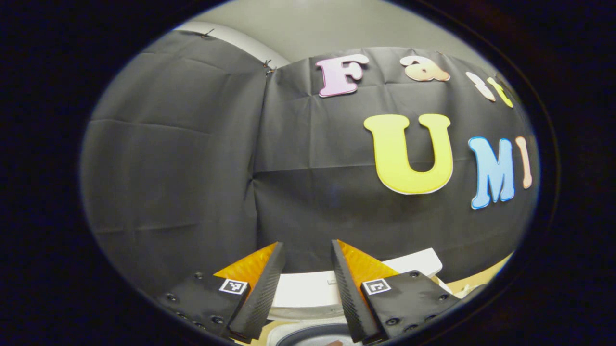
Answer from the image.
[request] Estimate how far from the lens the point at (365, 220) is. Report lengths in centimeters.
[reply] 34.7 centimeters
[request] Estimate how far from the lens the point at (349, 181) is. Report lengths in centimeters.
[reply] 36.6 centimeters
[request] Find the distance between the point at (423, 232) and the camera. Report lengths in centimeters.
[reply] 28.0 centimeters
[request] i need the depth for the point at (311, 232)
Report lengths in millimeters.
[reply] 406 millimeters
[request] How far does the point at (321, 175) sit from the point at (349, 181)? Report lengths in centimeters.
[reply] 7.6 centimeters
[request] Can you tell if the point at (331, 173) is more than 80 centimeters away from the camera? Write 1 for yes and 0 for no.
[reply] 0
